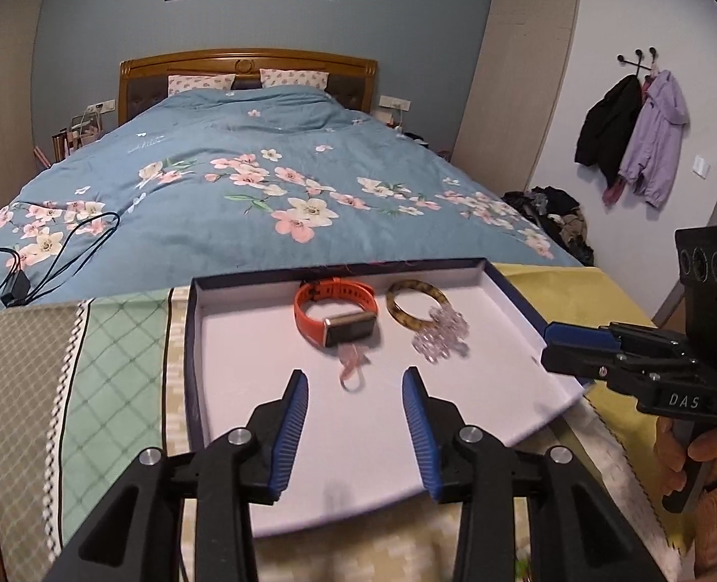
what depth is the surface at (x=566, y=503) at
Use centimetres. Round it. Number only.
4
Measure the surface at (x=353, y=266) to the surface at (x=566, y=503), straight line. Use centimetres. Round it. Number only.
24
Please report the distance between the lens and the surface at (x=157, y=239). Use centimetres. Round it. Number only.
38
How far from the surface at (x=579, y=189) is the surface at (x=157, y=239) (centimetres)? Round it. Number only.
198
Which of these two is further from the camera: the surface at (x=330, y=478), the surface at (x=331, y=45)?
surface at (x=331, y=45)
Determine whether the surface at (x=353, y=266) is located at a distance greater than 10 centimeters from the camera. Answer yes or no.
Yes
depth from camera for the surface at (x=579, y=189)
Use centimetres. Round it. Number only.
142
